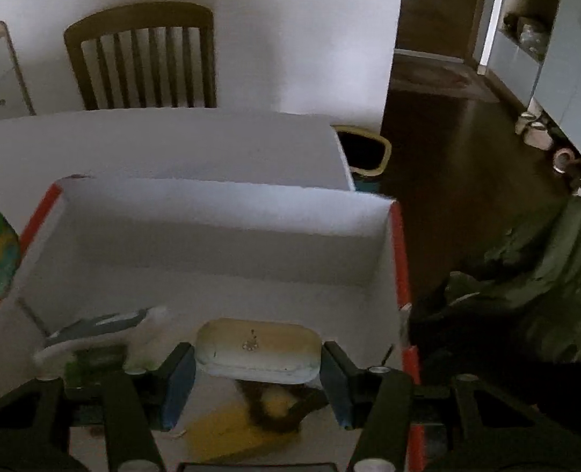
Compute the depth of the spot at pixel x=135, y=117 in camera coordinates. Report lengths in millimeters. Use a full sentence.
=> The distance from the camera to the spot at pixel x=135, y=117 is 549 mm.
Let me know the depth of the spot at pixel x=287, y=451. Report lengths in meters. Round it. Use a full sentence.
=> The spot at pixel x=287, y=451 appears at a camera distance of 0.25 m.
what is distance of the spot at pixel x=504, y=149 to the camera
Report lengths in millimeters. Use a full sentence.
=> The estimated depth of the spot at pixel x=504, y=149 from the camera is 1773 mm.
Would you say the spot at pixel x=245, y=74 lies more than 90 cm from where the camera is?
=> Yes.
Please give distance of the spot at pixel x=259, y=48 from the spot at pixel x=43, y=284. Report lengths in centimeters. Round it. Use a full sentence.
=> The distance of the spot at pixel x=259, y=48 from the spot at pixel x=43, y=284 is about 98 cm.
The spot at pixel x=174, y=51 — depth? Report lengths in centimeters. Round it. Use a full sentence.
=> From where the picture was taken, the spot at pixel x=174, y=51 is about 99 cm away.
